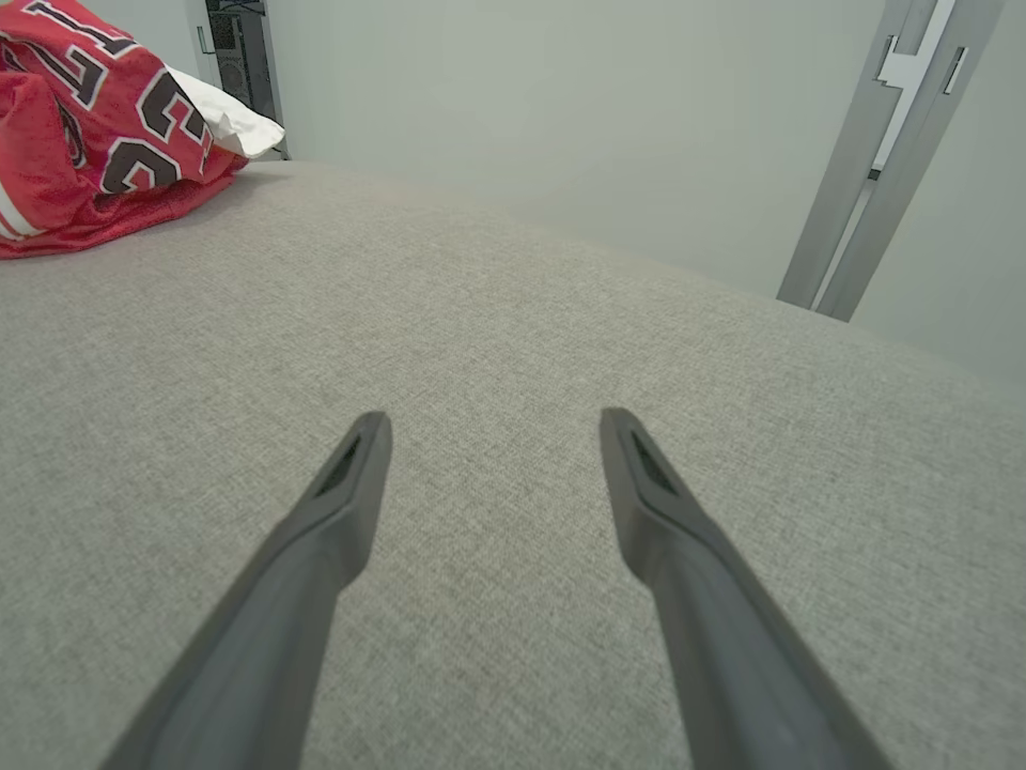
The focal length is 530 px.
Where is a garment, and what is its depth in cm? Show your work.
Position in the image: (70, 129)
Edges: (16, 257), (145, 47)
Apparent span = √((145 − 16)² + (257 − 47)²) = 246 px
Real span ≈ 14.3 cm
Distance = focal length × real span / apparent span = 530 × 14.3 / 246 = 30.8 cm
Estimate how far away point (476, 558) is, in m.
0.14
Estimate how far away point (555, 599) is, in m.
0.14
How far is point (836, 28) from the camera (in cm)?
45.1
